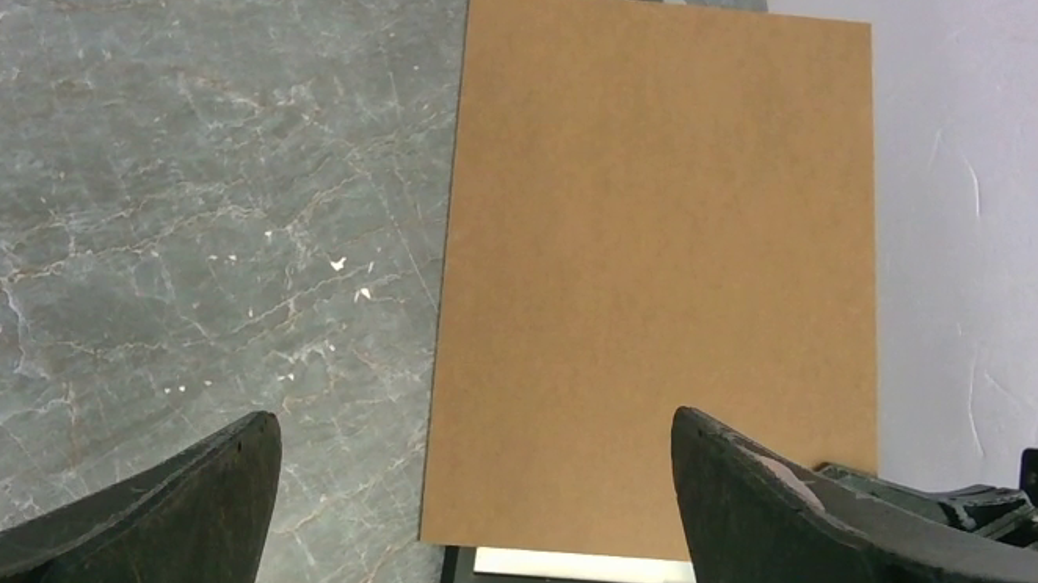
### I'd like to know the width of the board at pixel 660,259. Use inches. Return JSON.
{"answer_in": 12.0}

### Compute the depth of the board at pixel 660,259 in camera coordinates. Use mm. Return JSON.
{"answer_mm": 479}

